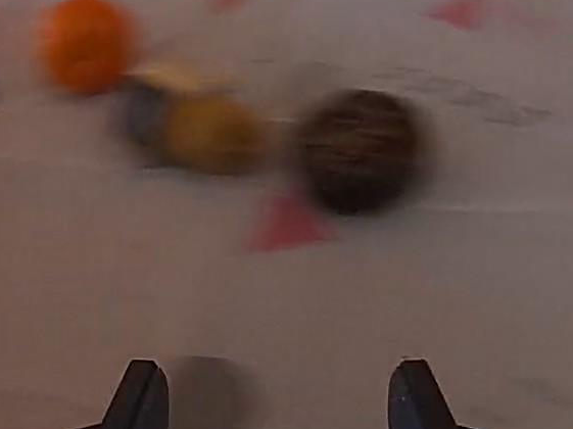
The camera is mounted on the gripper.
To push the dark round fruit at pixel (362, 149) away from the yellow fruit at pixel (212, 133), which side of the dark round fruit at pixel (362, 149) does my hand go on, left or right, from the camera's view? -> Left
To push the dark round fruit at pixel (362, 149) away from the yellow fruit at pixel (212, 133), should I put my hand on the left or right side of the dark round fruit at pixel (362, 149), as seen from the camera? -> Left
